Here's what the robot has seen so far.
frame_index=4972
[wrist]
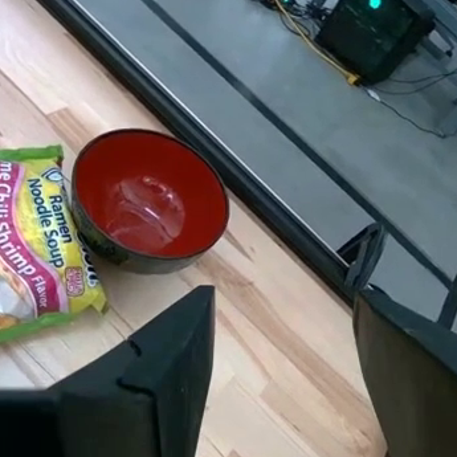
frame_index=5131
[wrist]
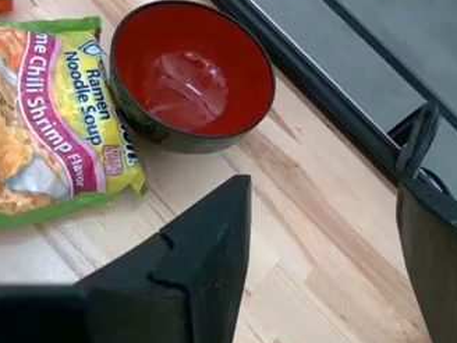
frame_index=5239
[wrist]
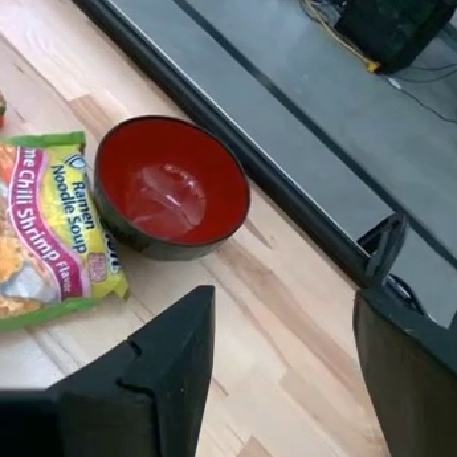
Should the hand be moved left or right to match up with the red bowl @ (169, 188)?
Left.
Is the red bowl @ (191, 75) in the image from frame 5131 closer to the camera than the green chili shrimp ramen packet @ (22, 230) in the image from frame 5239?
No.
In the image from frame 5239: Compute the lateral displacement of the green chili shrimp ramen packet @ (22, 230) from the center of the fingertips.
154mm left.
